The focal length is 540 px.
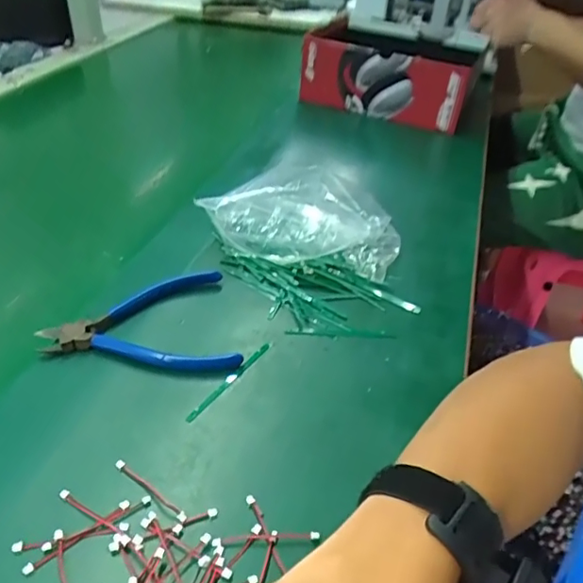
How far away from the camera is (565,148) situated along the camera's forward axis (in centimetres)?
128.9

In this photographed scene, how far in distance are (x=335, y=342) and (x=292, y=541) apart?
16.4 cm

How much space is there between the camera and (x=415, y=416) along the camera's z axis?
374mm

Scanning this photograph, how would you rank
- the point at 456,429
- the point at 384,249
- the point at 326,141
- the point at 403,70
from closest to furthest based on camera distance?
1. the point at 456,429
2. the point at 384,249
3. the point at 403,70
4. the point at 326,141

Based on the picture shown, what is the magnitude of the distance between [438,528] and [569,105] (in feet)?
3.686

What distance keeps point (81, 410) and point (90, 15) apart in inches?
35.99

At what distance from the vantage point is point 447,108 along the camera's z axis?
0.770 metres

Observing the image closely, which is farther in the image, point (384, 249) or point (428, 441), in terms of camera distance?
point (384, 249)

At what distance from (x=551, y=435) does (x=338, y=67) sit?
60.6cm

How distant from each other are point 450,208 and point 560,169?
57.8 cm

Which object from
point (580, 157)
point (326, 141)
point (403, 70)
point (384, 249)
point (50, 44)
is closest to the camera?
point (384, 249)

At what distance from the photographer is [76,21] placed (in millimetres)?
1016

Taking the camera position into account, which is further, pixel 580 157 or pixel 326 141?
pixel 580 157

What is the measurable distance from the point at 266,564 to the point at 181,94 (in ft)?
4.429

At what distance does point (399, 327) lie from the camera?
43.9 cm

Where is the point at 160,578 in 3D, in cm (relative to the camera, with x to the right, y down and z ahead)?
(-6.6, 14.6, 27.4)

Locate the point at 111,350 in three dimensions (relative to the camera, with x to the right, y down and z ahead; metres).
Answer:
(-0.131, 0.043, 0.392)

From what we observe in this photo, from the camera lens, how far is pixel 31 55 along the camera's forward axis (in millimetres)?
936

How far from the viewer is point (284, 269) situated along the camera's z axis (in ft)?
1.555

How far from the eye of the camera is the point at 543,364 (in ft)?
1.044

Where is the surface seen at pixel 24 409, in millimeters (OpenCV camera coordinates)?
(-173, 77, 352)

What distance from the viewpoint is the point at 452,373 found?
0.402 meters
